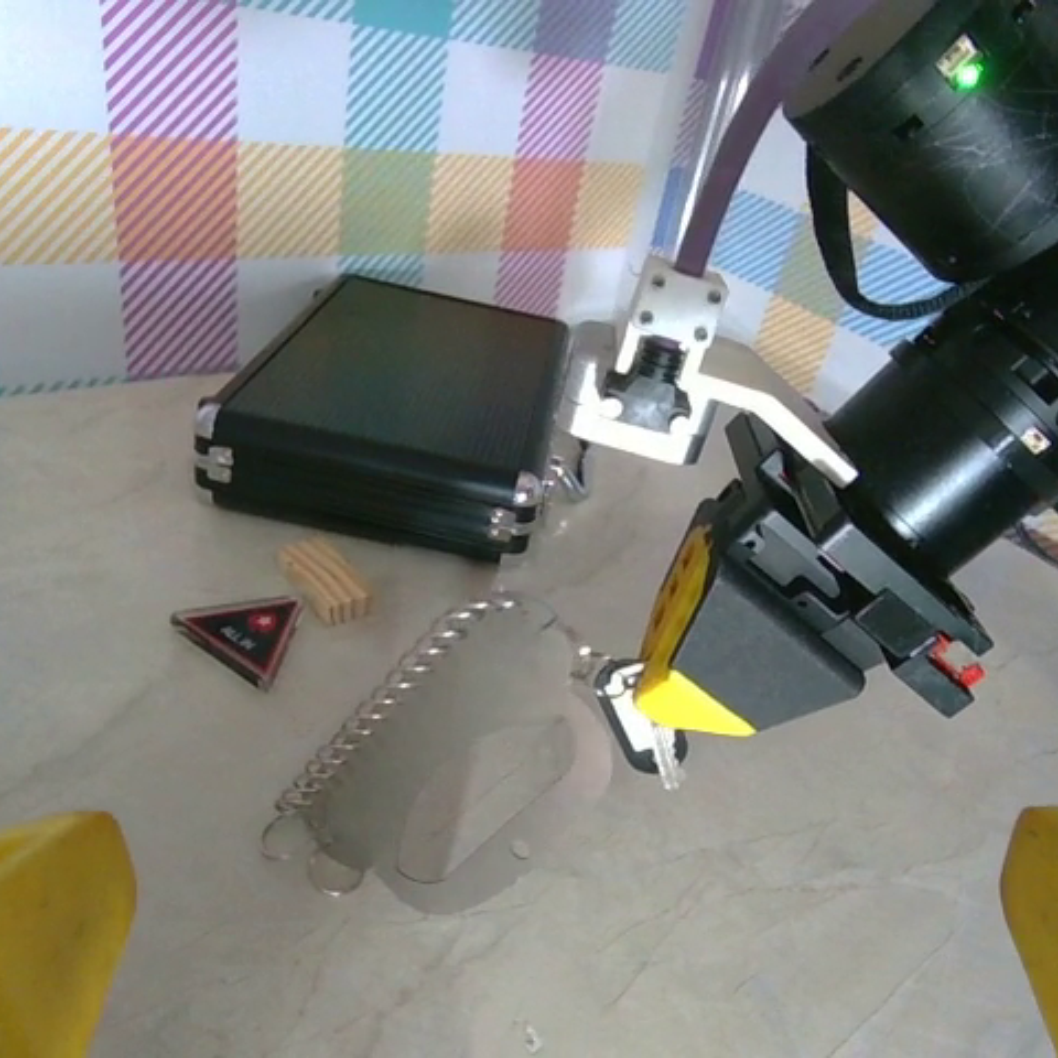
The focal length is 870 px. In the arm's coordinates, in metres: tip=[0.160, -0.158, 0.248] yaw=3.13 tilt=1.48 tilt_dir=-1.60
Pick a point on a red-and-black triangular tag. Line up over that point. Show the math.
Red-and-black triangular tag: pixel (243, 631)
Where the gripper would land: below the picture
Offset right in the picture ≈ -0.116 m
Offset up in the picture ≈ 0.289 m
Picture right, in the arm's axes = (cos(yaw), sin(yaw)) = (cos(3.13), sin(3.13)) = (-1.000, 0.012)
Picture up, in the arm's axes = (-sin(yaw), cos(yaw)) = (-0.012, -1.000)
Move = offset right * picture right + offset up * picture up = -0.116 * (-1.000, 0.012) + 0.289 * (-0.012, -1.000) = (0.113, -0.290) m
Goal = tip + move = (0.160, -0.158) + (0.113, -0.290) = (0.273, -0.448) m
Distance to move = sqrt(0.113^2 + (-0.290)^2) = 0.311 m
Lined up already (within 0.02 m)? 0.311 >= 0.02, so no
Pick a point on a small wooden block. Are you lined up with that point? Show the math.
Small wooden block: pixel (325, 578)
Where the gripper would land: below the picture
Offset right in the picture ≈ -0.086 m
Offset up in the picture ≈ 0.335 m
Picture right, in the arm's axes = (cos(yaw), sin(yaw)) = (cos(3.13), sin(3.13)) = (-1.000, 0.012)
Picture up, in the arm's axes = (-sin(yaw), cos(yaw)) = (-0.012, -1.000)
Move = offset right * picture right + offset up * picture up = -0.086 * (-1.000, 0.012) + 0.335 * (-0.012, -1.000) = (0.082, -0.336) m
Goal = tip + move = (0.160, -0.158) + (0.082, -0.336) = (0.242, -0.494) m
Distance to move = sqrt(0.082^2 + (-0.336)^2) = 0.346 m
Lined up (within 0.02 m)? 0.346 >= 0.02, so no
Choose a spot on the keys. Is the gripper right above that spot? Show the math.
Keys: pixel (662, 752)
Where the gripper would land: below the picture
Offset right in the picture ≈ 0.063 m
Offset up in the picture ≈ 0.151 m
Picture right, in the arm's axes = (cos(yaw), sin(yaw)) = (cos(3.13), sin(3.13)) = (-1.000, 0.012)
Picture up, in the arm's axes = (-sin(yaw), cos(yaw)) = (-0.012, -1.000)
Move = offset right * picture right + offset up * picture up = 0.063 * (-1.000, 0.012) + 0.151 * (-0.012, -1.000) = (-0.065, -0.150) m
Goal = tip + move = (0.160, -0.158) + (-0.065, -0.150) = (0.095, -0.308) m
Distance to move = sqrt((-0.065)^2 + (-0.150)^2) = 0.163 m
Lined up (within 0.02 m)? 0.163 >= 0.02, so no
